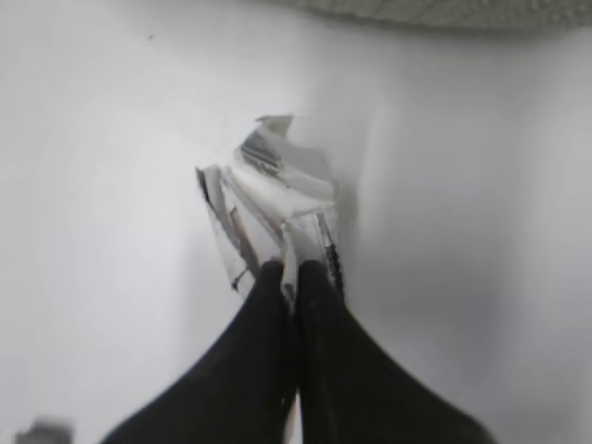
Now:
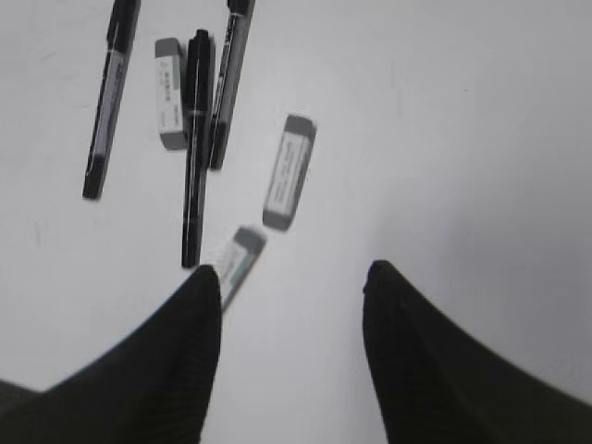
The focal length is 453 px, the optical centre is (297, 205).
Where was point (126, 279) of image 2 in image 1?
out of view
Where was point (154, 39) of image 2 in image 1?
out of view
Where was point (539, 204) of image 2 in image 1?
out of view
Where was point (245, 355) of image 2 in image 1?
out of view
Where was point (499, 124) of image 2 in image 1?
out of view
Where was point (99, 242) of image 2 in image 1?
out of view
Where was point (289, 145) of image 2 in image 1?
out of view
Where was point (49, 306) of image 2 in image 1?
out of view
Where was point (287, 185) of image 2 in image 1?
out of view
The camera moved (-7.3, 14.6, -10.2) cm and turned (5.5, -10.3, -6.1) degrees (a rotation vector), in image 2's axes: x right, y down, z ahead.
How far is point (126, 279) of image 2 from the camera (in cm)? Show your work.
Same point in image 1: out of view, so can't triangulate
Depth by eye ≈ 27.0 cm
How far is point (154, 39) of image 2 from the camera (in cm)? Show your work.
Same point in image 1: out of view, so can't triangulate
Depth by eye ≈ 27.4 cm
